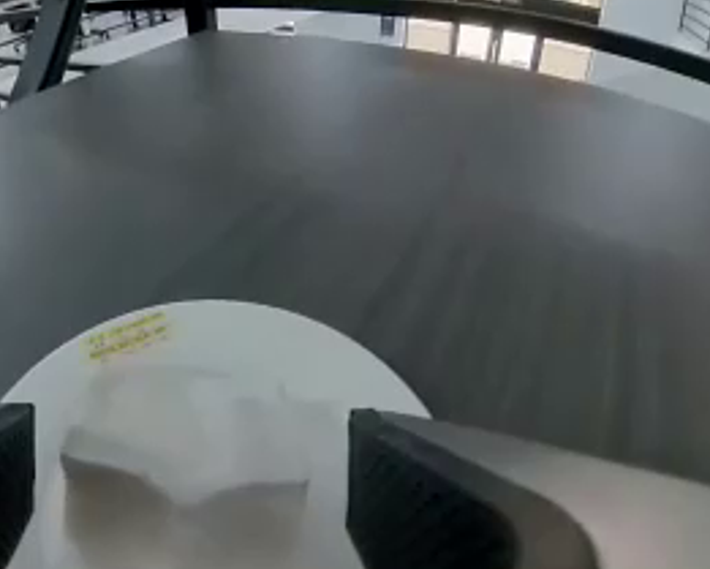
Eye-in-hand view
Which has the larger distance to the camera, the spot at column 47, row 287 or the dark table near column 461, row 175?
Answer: The dark table near column 461, row 175.
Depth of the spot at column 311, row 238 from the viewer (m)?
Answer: 0.23 m.
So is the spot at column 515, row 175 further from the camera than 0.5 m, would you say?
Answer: No.
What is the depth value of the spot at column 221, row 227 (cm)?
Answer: 22 cm.
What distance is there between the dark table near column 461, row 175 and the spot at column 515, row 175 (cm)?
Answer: 4 cm.
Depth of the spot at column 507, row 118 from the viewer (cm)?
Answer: 39 cm.
